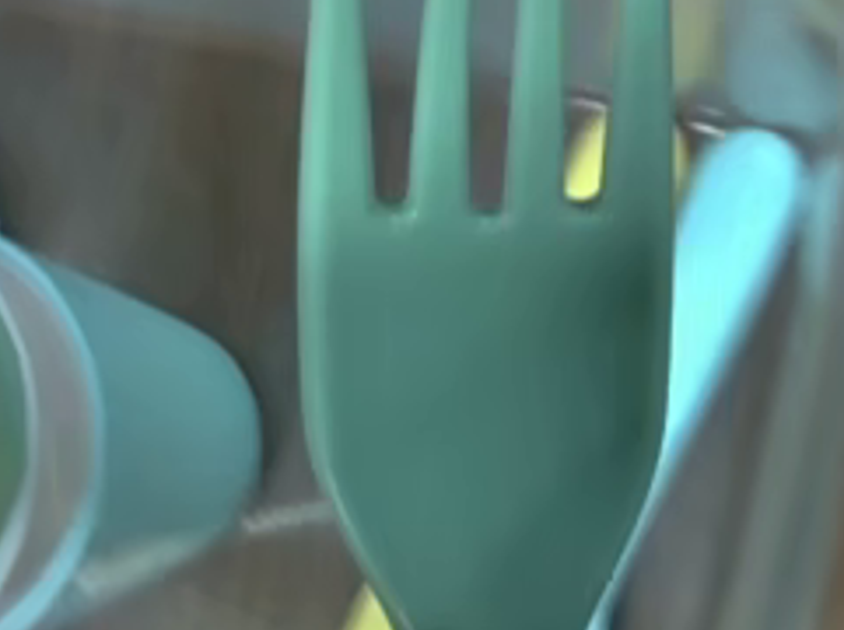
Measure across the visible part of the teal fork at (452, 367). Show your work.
Real size ≈ 2.6 cm
Edges: (302, 367), (663, 367)
Apparent size = 663 − 302 = 361 px
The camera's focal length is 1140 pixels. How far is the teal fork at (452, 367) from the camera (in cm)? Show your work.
Depth = focal length × real size ÷ apparent size = 1140 × 2.6 ÷ 361 = 8.2 cm
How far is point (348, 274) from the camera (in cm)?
8.2
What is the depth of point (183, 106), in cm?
27.2
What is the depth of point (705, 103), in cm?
24.1
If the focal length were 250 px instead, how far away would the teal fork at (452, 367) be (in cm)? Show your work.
Depth = focal length × real size ÷ apparent size = 250 × 2.6 ÷ 361 = 1.8 cm
